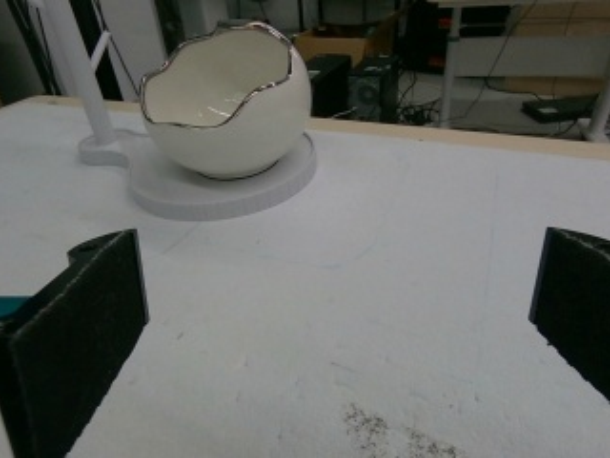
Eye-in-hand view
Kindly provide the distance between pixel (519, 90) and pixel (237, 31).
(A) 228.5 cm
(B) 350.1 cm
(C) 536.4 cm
A

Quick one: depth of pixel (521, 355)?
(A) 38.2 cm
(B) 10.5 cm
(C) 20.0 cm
C

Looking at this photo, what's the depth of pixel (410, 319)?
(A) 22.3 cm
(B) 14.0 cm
A

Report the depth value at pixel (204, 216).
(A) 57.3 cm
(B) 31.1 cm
B

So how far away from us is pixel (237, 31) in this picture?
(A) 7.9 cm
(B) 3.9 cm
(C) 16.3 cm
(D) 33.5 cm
D

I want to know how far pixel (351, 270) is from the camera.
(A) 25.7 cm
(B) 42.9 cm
A

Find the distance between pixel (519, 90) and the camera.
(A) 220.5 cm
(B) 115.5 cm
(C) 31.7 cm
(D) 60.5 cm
A

